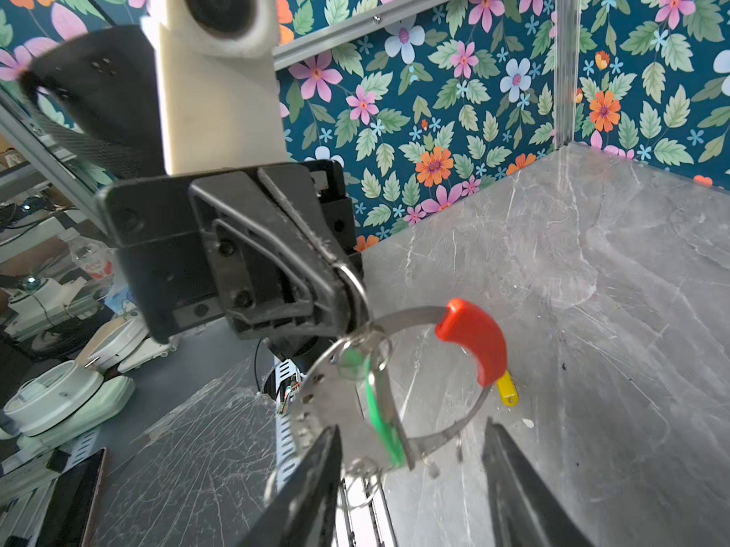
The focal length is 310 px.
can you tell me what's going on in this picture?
a wrist or gripper camera looks past two dark fingertips at another gripper-like device and a metal ring-shaped object with a red piece on it, with floral walls behind.
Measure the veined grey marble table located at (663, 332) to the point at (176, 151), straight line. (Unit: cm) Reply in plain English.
Roughly 52.1 cm.
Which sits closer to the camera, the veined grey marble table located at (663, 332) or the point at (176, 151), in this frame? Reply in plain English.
Should be the point at (176, 151).
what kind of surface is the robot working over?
it's a grey surface with a veined, marble-like pattern.
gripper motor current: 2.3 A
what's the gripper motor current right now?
the gripper motor current is 2.3 A.
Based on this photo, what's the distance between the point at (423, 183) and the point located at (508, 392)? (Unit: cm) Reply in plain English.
They're about 54.1 cm apart.
